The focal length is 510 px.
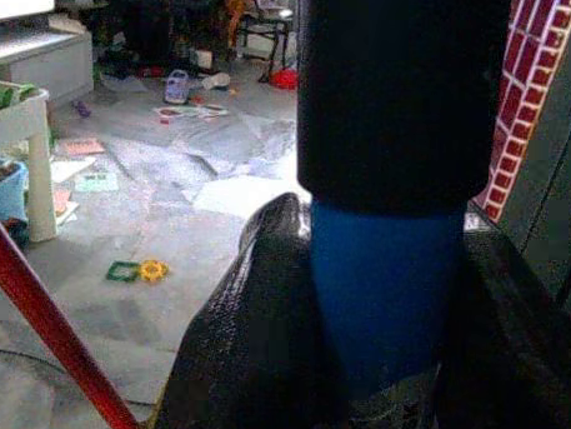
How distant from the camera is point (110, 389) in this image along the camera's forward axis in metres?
0.510

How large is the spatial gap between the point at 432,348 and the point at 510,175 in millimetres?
502

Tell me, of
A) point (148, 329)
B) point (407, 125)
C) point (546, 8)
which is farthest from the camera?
point (148, 329)

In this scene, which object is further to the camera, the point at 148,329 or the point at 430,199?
the point at 148,329

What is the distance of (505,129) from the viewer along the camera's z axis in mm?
520

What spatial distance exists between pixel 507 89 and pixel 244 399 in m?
0.565

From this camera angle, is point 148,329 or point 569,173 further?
point 148,329

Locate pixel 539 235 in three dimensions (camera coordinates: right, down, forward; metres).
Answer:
(0.278, 0.024, 0.534)

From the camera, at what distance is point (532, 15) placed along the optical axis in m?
0.490

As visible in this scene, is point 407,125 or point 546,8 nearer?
point 407,125

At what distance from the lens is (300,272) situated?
0.217 ft

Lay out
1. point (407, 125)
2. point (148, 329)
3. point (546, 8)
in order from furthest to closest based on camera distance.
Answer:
point (148, 329) > point (546, 8) > point (407, 125)

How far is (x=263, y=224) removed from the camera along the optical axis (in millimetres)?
74

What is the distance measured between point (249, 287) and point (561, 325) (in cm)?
3.8

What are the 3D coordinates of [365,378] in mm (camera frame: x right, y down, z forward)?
(11, 22, 68)

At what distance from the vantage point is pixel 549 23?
44.8 centimetres

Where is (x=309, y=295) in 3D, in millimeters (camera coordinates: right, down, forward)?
(3, 10, 65)

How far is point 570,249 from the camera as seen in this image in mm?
522

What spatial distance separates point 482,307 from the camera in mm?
63

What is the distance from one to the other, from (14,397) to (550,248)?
94.9 cm

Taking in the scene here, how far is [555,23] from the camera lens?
0.440 metres

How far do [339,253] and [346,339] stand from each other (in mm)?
12
